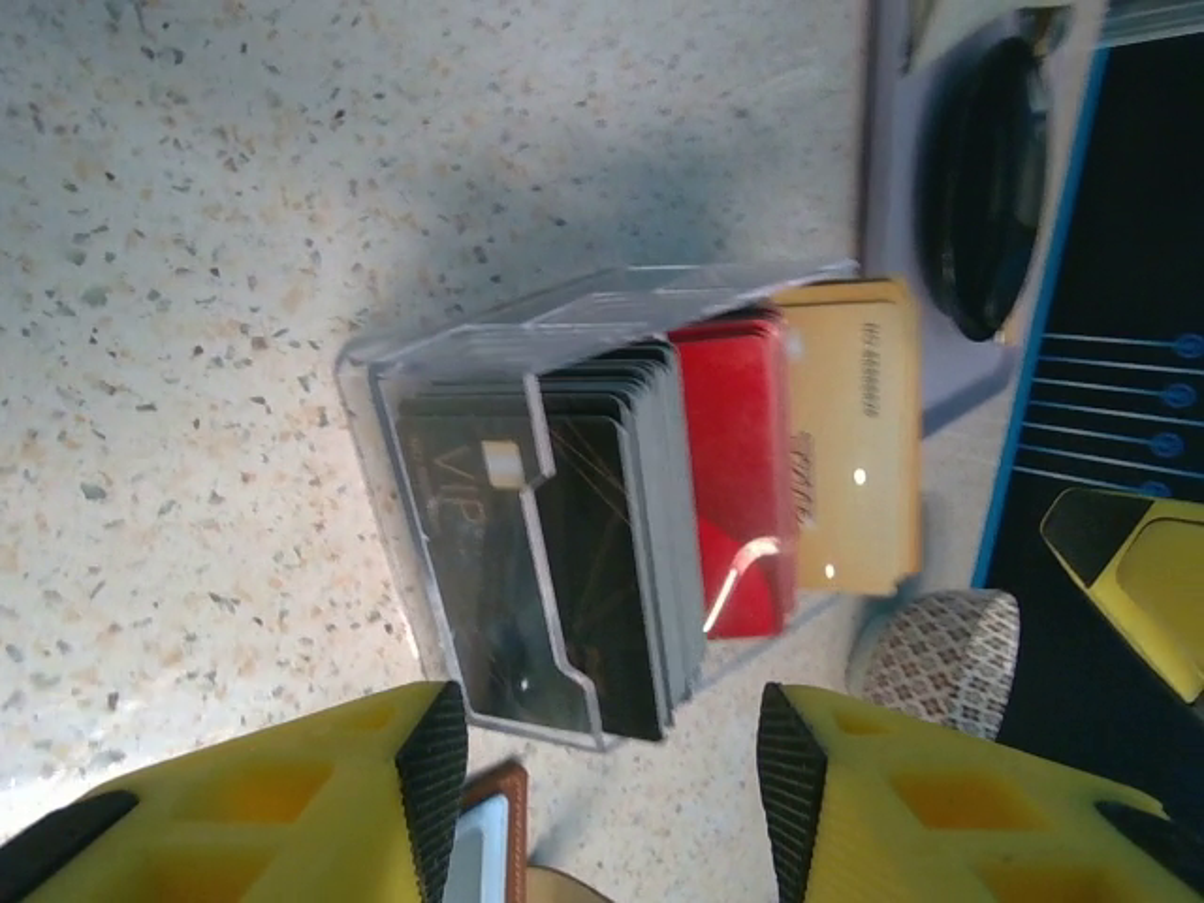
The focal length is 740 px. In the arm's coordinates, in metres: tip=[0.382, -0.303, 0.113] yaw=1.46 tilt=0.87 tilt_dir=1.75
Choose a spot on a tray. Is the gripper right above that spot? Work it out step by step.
Tray: at (382, 386)
Where the gripper would land: (272, 534)
Offset right in the picture: about 0.029 m
Offset up in the picture: about 0.028 m
Picture right, in the arm's axes = (cos(yaw), sin(yaw)) = (cos(1.46), sin(1.46)) = (0.111, 0.994)
Picture up, in the arm's axes = (-sin(yaw), cos(yaw)) = (-0.994, 0.111)
Move = offset right * picture right + offset up * picture up = 0.029 * (0.111, 0.994) + 0.028 * (-0.994, 0.111) = (-0.025, 0.032) m
Target = tip + move = (0.382, -0.303) + (-0.025, 0.032) = (0.357, -0.271) m
Distance to move = sqrt((-0.025)^2 + 0.032^2) = 0.041 m
Lined up (within 0.02 m)? 0.041 >= 0.02, so no
